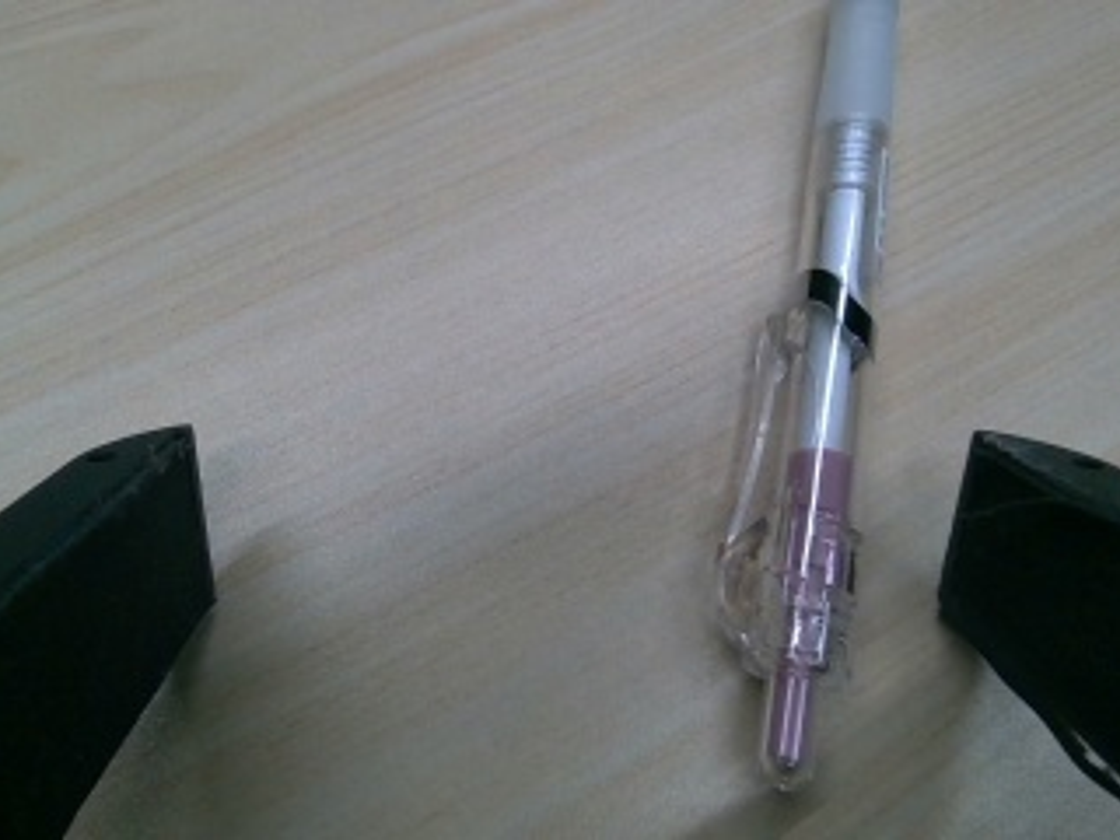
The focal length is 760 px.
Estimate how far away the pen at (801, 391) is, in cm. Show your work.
Actual span ~ 1.5 cm
Edges: (748, 387), (859, 397)
Span in pixels = sqrt((859 - 748)**2 + (397 - 387)**2) = 111 px
Depth = focal length * actual span / span in pixels = 760 * 1.5 / 111 = 10.3 cm
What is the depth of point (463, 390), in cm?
11.3
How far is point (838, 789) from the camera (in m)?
0.09
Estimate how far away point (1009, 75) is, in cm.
13.8
